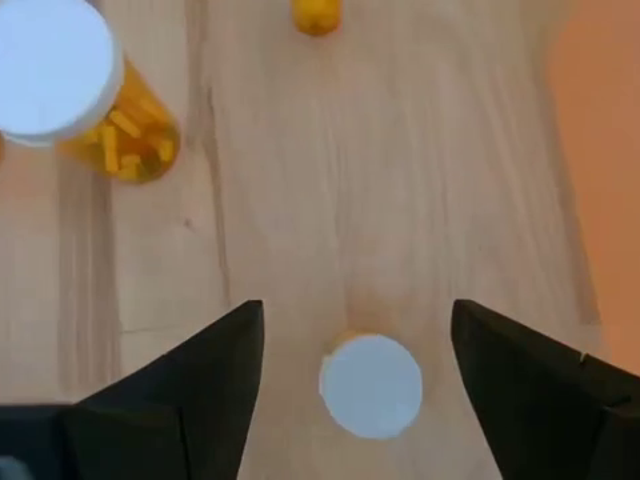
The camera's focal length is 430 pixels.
Q: The larger bottle at (x=50, y=99) and pixel (x=327, y=346): which one is nearer to the camera?
A: larger bottle at (x=50, y=99)
Q: What distance separates pixel (x=484, y=375) from the camera (cm)? Number only.
A: 8.9
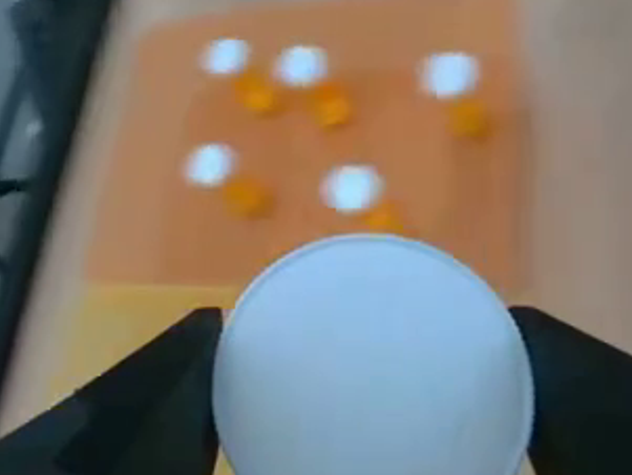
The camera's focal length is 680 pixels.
Q: The white cap at (x=370, y=389) and pixel (x=70, y=40): which one is nearer to the camera?
A: white cap at (x=370, y=389)
Q: What distance separates pixel (x=525, y=186) from the camera (cm)? Number only.
A: 38.7
